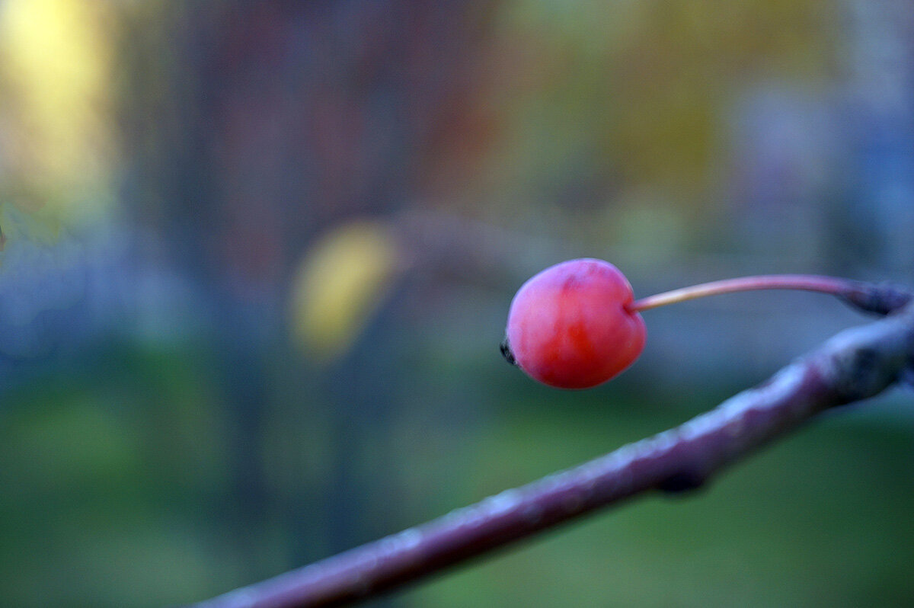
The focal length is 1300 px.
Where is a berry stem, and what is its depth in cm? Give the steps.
Pixel: (749, 285)
Endpoints: (626, 307), (858, 283)
Size in pixels = sqrt((858 - 626)**2 + (307 - 283)**2) = 233 px
True size ~ 1.9 cm
Depth = focal length * true size / size in pixels = 1300 * 1.9 / 233 = 10.6 cm
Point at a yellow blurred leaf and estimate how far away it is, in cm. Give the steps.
Pixel: (342, 286)
Endpoints: (307, 348), (376, 222)
Size in pixels = sqrt((376 - 307)**2 + (348 - 222)**2) = 144 px
True size ~ 4.6 cm
Depth = focal length * true size / size in pixels = 1300 * 4.6 / 144 = 41.5 cm
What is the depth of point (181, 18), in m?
0.39
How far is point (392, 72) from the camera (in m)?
0.40
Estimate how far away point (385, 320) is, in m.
0.44
